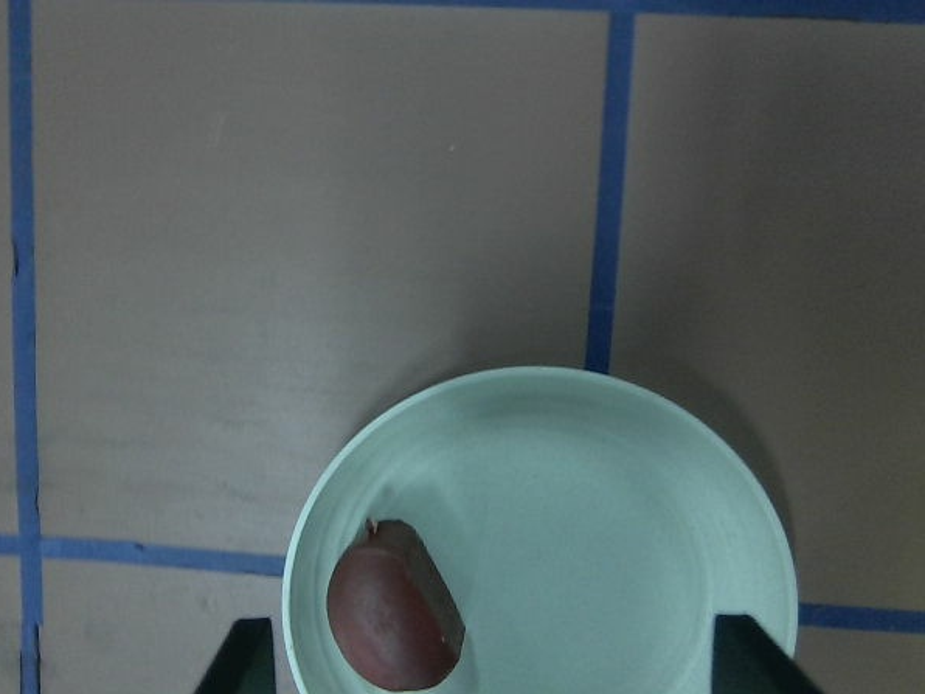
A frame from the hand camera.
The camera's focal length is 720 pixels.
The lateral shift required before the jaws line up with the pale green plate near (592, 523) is 5 cm to the right.
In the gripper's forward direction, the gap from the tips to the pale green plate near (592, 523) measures 13 cm.
